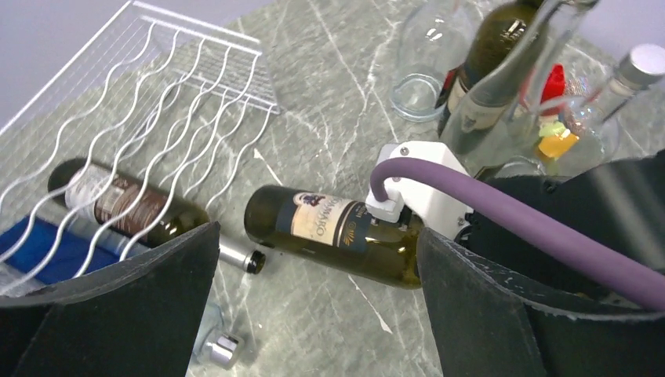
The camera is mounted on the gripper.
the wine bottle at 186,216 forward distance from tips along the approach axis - 6 in
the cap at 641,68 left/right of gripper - Right
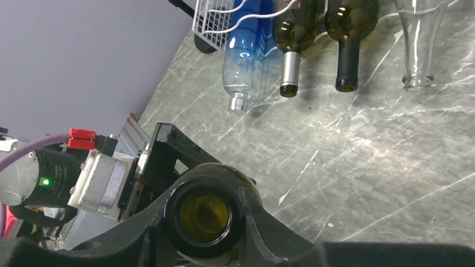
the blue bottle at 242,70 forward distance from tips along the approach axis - 14 in
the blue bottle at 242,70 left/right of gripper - Right
